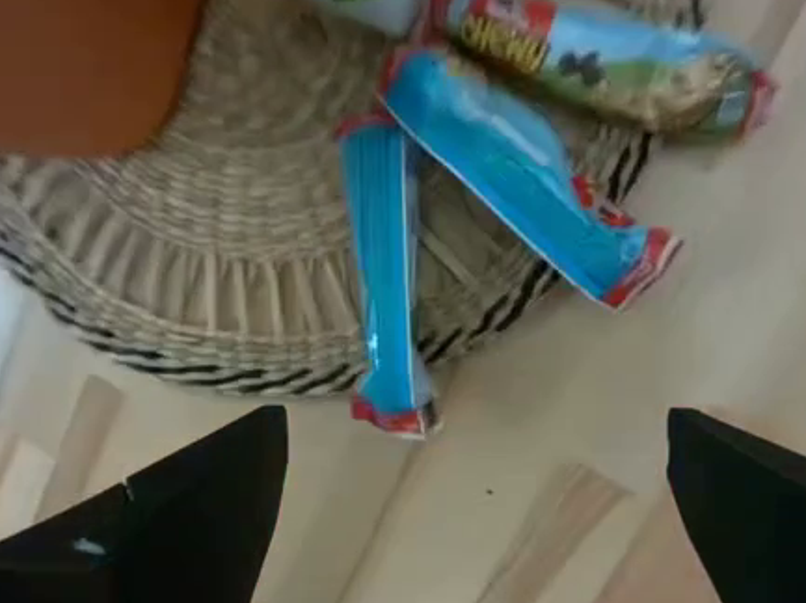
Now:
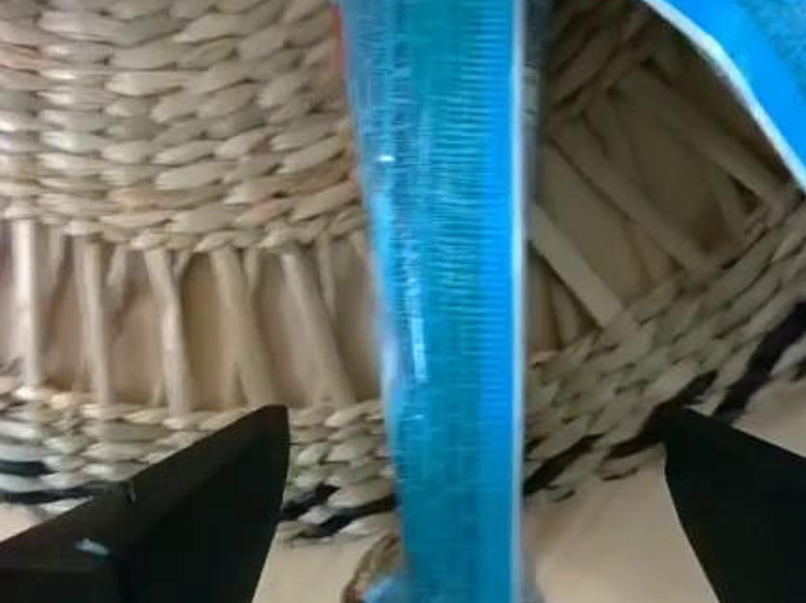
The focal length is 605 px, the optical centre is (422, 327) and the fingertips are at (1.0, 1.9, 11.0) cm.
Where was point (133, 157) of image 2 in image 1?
[259, 222]
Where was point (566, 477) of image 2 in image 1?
[450, 349]
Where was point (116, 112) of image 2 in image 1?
[252, 204]
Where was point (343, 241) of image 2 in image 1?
[348, 251]
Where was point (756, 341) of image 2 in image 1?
[523, 280]
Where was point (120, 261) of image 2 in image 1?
[252, 268]
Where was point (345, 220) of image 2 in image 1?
[348, 243]
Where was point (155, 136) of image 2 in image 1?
[268, 213]
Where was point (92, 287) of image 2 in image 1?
[240, 281]
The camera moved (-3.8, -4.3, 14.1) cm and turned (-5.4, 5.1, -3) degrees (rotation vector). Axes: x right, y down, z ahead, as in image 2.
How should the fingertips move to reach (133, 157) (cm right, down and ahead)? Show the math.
Match in image 1: (259, 222)
Lens distortion: small
With the camera's turn undone = (259, 222) rotated by (5.4, -5.1, 3) degrees = (203, 148)
Shift in x = 203 - 133 = 70 px
Pixels from centre = 203 - 422 = -219 px
Depth = (focal length · move right - pixels from centre · move ahead) / shift = (605 · (-3.8) - (-219) · 14.1) / 70 = (-2299 - (-3087.9)) / 70 = 788.9 / 70 = 11.3 cm
Right of the camera = (x - centre x) · depth / focal length = (133 - 422) · 11.3 / 605 = -5.4 cm
Down from the camera = (y - centre y) · depth / focal length = (157 - 327) · 11.3 / 605 = -3.2 cm
Offset = (right, down, depth) - fingertips = (-5.4, -3.2, 11.3) - (1.0, 1.9, 11.0) = (-6.4, -5.1, 0.3) cm
Between the fingers? no
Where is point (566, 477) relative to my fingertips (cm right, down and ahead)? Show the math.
Match in image 1: (450, 349)
Lens distortion: small
With the camera's turn undone = (450, 349) rotated by (5.4, -5.1, 3) degrees = (396, 292)
Shift in y = 292 - 477 = -185 px
Pixels from centre = 292 - 327 = -35 px
Depth = (focal length · move down - pixels from centre · move ahead) / shift = (605 · (-4.3) - (-35) · 14.1) / (-185) = (-2601.5 - (-493.5)) / (-185) = -2108 / (-185) = 11.4 cm
Right of the camera = (x - centre x) · depth / focal length = (566 - 422) · 11.4 / 605 = 2.7 cm
Down from the camera = (y - centre y) · depth / focal length = (477 - 327) · 11.4 / 605 = 2.8 cm
Offset = (right, down, depth) - fingertips = (2.7, 2.8, 11.4) - (1.0, 1.9, 11.0) = (1.7, 0.9, 0.4) cm
Between the fingers? maybe
